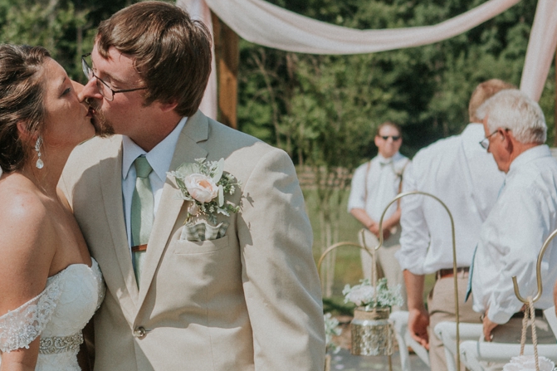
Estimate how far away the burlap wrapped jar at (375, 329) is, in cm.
561.3
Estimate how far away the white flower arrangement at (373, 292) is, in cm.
579.7
